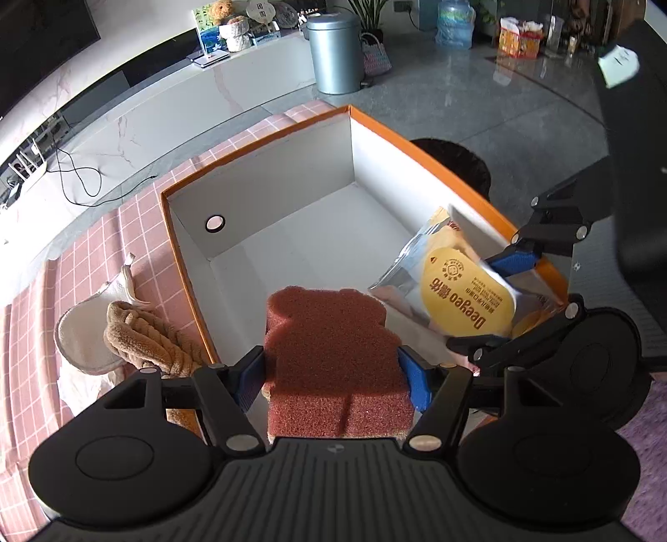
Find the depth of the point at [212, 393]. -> Around 7.8 centimeters.
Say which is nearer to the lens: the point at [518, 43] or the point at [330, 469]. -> The point at [330, 469].
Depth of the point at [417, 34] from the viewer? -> Around 162.1 centimeters.
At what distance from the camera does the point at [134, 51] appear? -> Around 89.9 centimeters.
